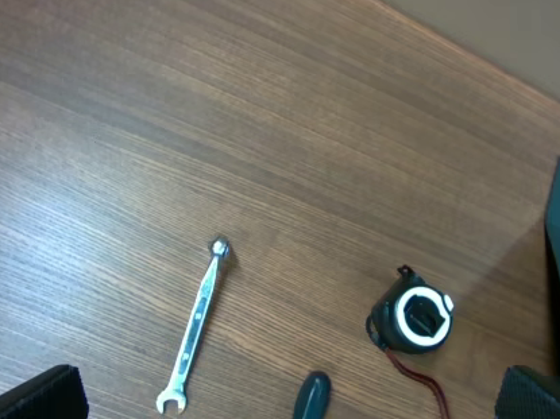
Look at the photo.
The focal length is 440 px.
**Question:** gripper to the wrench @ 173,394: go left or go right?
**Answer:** For the wrench @ 173,394, it's left.

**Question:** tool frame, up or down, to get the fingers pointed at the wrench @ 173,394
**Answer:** It's down in the gripper's frame.

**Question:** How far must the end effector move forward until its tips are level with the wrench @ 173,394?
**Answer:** Approx. 15.2 cm.

